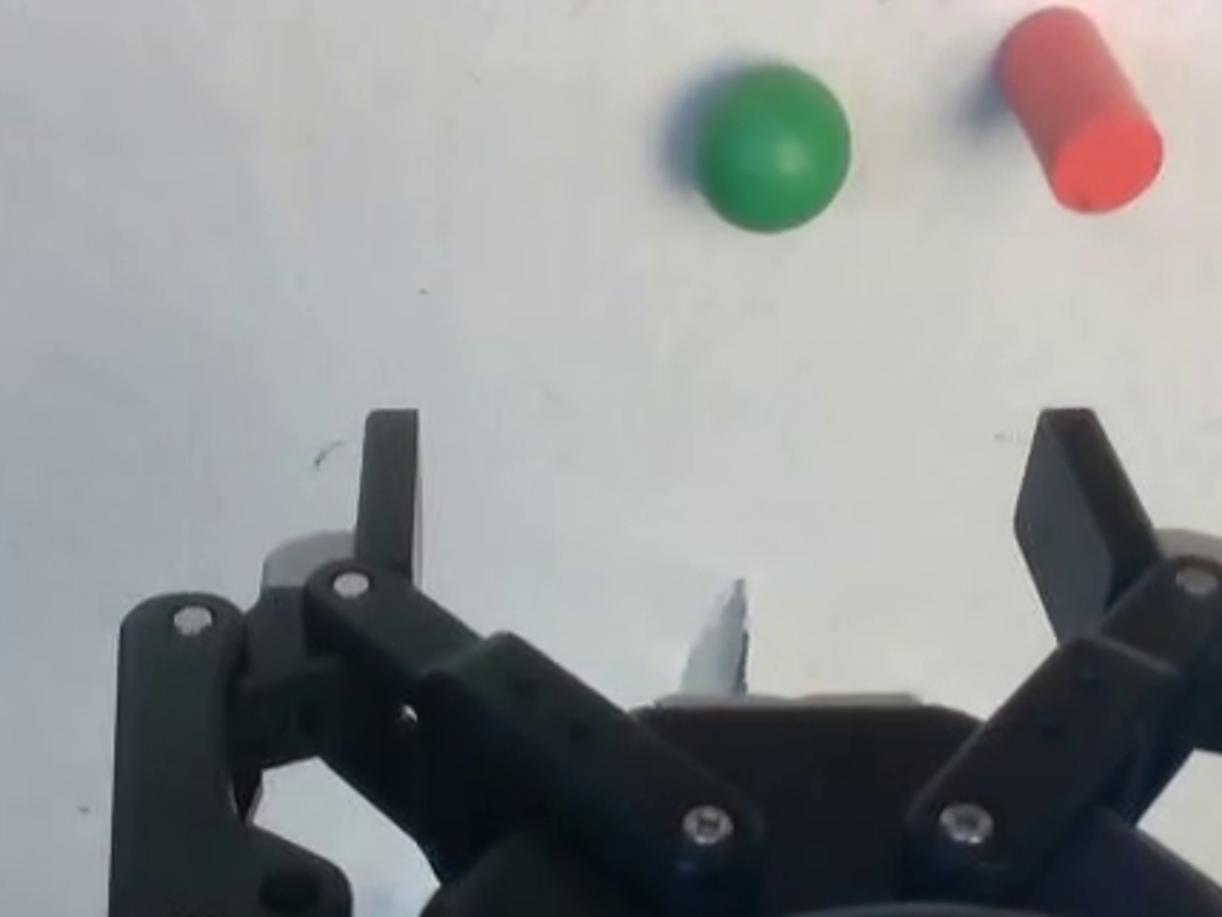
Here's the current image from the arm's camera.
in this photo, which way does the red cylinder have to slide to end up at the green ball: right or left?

left

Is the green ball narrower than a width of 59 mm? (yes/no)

yes

